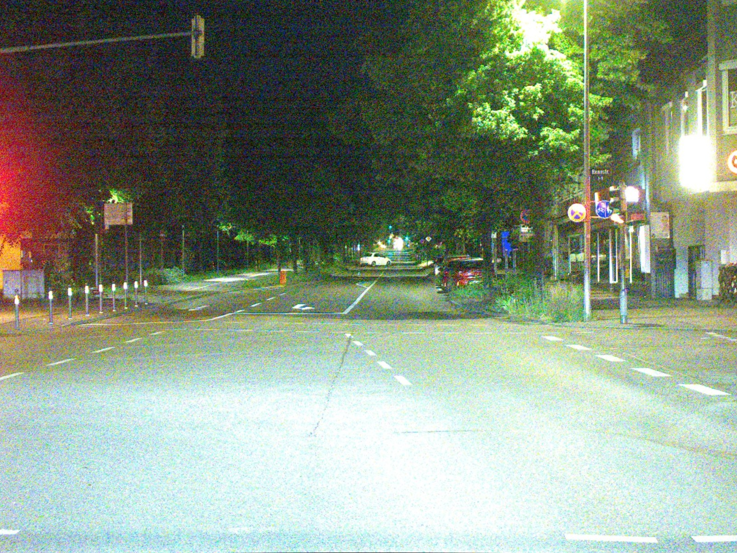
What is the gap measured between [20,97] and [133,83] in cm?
495

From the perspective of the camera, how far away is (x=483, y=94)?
4027cm

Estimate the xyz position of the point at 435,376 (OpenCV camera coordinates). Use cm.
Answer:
(86, 128, 2040)

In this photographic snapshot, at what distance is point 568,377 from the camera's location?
67.2 ft

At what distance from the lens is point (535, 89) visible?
38866 mm

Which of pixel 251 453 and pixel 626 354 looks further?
pixel 626 354

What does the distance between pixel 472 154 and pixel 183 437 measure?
91.7 feet

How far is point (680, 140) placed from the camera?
49869 mm

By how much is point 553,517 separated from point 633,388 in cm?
957

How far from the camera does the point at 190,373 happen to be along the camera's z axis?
2055 centimetres

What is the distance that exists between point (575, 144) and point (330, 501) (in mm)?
30227

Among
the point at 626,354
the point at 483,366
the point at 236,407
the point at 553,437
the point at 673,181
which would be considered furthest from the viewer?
the point at 673,181

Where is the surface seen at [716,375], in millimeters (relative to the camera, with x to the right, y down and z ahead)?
(4593, 1297, 20865)

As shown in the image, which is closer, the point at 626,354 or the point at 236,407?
the point at 236,407

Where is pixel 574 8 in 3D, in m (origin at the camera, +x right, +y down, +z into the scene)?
(5.21, -6.73, 40.04)

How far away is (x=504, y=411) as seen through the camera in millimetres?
15724

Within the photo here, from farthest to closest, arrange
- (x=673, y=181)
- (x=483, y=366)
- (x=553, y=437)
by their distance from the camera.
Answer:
(x=673, y=181), (x=483, y=366), (x=553, y=437)

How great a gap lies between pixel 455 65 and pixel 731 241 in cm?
1171

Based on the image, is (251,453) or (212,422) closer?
(251,453)

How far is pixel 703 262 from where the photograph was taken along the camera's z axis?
168 feet

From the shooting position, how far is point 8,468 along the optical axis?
1120cm

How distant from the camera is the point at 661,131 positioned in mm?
51783

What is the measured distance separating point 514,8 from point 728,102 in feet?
22.1
